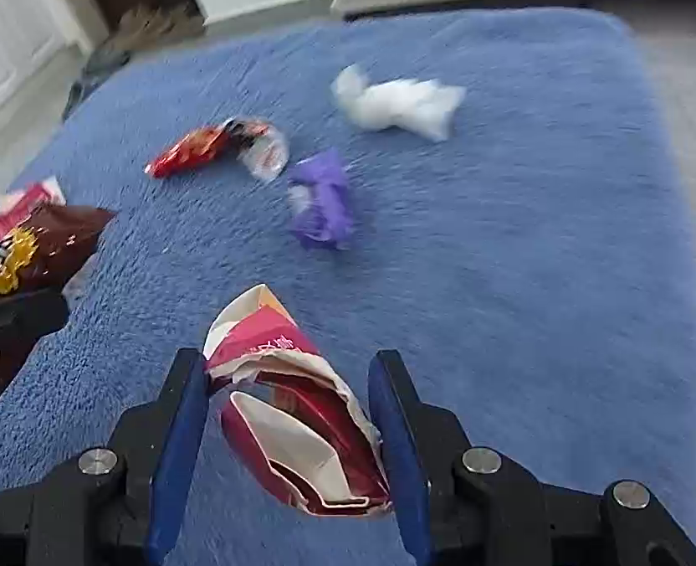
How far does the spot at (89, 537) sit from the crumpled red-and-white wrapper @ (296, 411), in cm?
5.6 cm
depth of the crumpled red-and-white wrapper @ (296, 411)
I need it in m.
0.109 m
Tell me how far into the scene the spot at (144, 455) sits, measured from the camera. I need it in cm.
8.0 cm
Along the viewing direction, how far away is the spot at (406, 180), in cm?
29.5 cm
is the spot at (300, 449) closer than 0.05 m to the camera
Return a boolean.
False
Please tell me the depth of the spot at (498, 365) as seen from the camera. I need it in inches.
8.3 in
